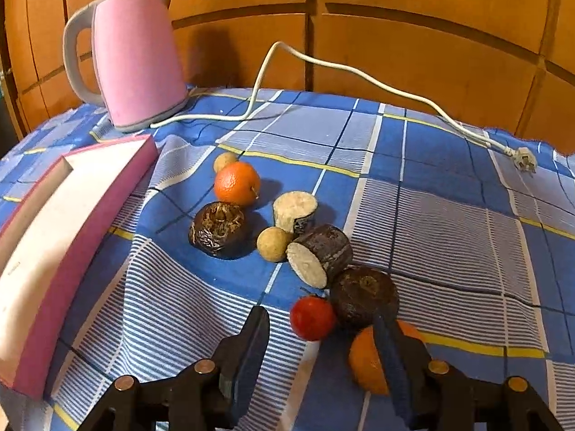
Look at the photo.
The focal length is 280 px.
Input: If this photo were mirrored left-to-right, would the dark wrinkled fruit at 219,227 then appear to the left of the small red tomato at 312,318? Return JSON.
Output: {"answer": "no"}
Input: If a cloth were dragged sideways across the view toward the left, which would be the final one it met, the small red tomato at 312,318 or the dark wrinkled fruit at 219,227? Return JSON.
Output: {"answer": "the dark wrinkled fruit"}
